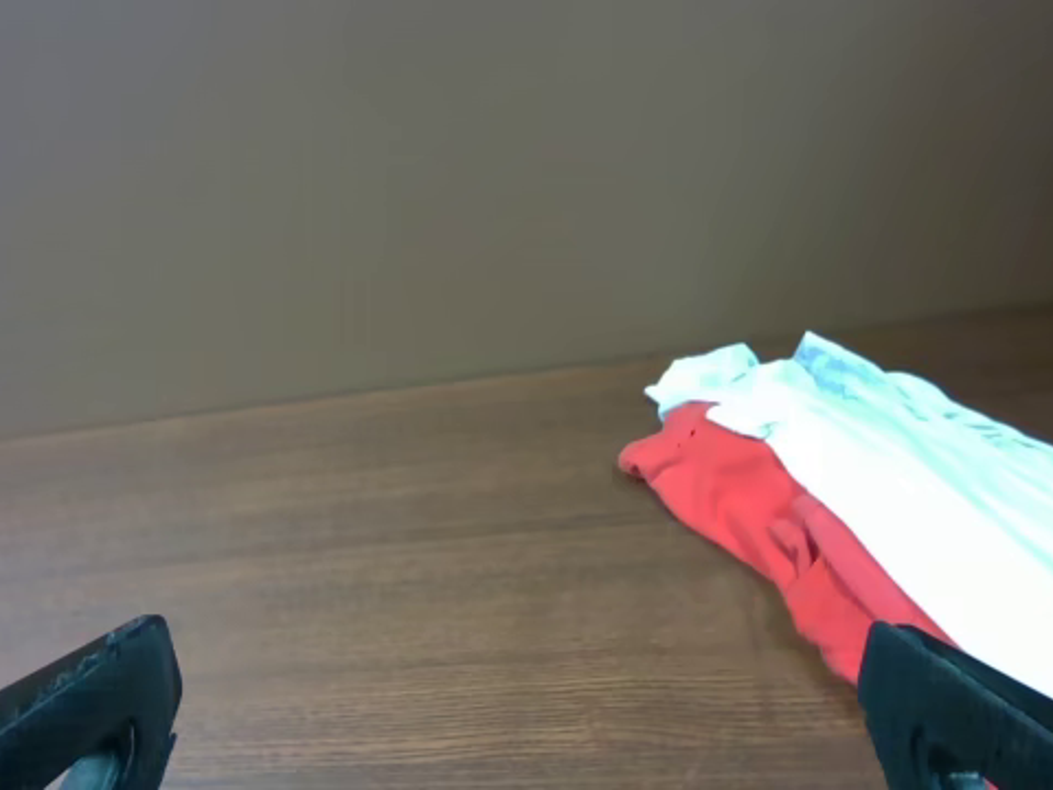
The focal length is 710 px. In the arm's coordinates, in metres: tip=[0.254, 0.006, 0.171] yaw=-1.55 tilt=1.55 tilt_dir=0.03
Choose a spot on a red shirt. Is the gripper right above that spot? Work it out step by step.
Red shirt: pixel (744, 497)
Going straight down, the gripper lands: below the image
Error right in the image ≈ 0.090 m
Error up in the image ≈ 0.263 m
Image right, in the arm's axes = (cos(yaw), sin(yaw)) = (cos(-1.55), sin(-1.55)) = (0.021, -1.000)
Image up, in the arm's axes = (-sin(yaw), cos(yaw)) = (1.000, 0.021)
Move = error right × image right + error up × image up = 0.090 × (0.021, -1.000) + 0.263 × (1.000, 0.021) = (0.265, -0.084) m
New position = tip + move = (0.254, 0.006) + (0.265, -0.084) = (0.519, -0.078) m
Length of the move = √(0.265² + (-0.084)²) = 0.278 m
Lined up (within 0.02 m)? 0.278 ≥ 0.02, so no
